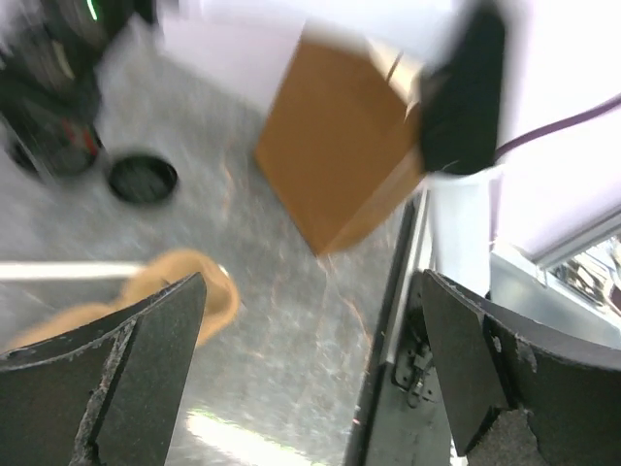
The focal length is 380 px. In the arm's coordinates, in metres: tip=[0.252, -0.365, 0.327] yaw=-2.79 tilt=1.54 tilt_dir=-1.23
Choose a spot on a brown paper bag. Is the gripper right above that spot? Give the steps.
Brown paper bag: at (335, 154)
Going straight down, the gripper lands at: (196, 431)
Offset right in the image ≈ 0.093 m
Offset up in the image ≈ 0.293 m
Image right, in the arm's axes = (cos(yaw), sin(yaw)) = (cos(-2.79), sin(-2.79)) = (-0.939, -0.344)
Image up, in the arm's axes = (-sin(yaw), cos(yaw)) = (0.344, -0.939)
Move = offset right × image right + offset up × image up = 0.093 × (-0.939, -0.344) + 0.293 × (0.344, -0.939) = (0.013, -0.307) m
New position = tip + move = (0.252, -0.365) + (0.013, -0.307) = (0.265, -0.672) m
Distance to move = √(0.013² + (-0.307)²) = 0.307 m
Lined up (within 0.02 m)? 0.307 ≥ 0.02, so no
